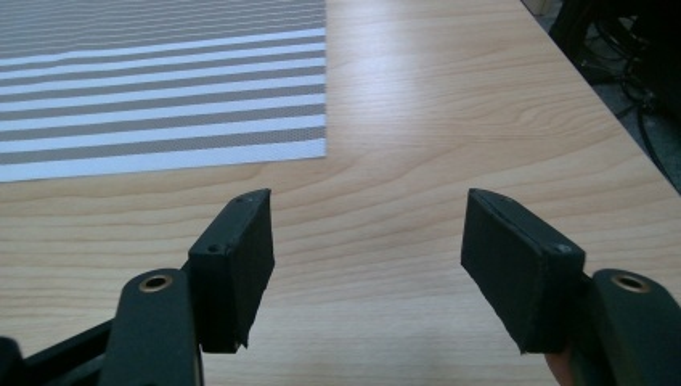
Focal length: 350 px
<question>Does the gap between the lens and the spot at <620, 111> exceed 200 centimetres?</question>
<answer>No</answer>
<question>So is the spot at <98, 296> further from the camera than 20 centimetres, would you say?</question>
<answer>No</answer>
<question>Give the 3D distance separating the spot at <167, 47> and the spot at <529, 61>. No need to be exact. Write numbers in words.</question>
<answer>Twenty-eight centimetres</answer>
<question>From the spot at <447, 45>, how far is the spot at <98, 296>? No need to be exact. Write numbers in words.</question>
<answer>Twenty-six centimetres</answer>
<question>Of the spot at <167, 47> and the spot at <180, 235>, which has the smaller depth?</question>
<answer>The spot at <180, 235></answer>
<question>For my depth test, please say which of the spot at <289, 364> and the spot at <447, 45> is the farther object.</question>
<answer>The spot at <447, 45></answer>
